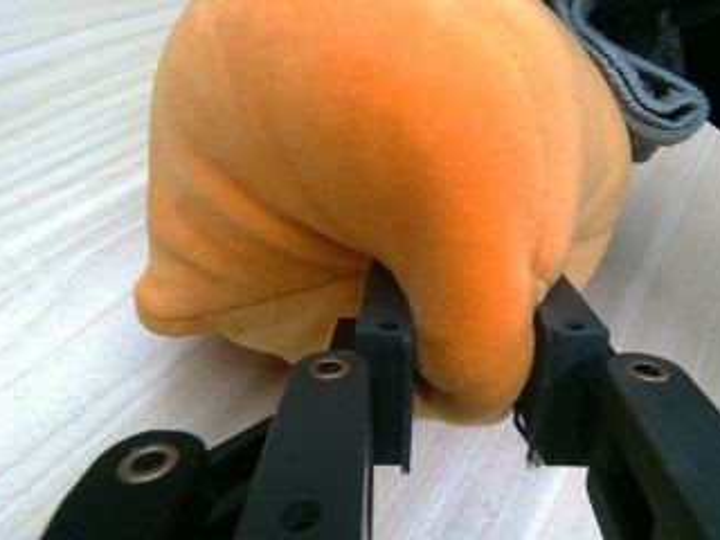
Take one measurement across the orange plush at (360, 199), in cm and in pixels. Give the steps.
Actual span ≈ 9.9 cm
Opposite edges: (149, 181), (613, 221)
Span in the image = √((613 − 149)² + (221 − 181)²) = 466 px
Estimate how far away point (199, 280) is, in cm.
9.8
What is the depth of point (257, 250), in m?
0.09
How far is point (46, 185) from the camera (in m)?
0.16
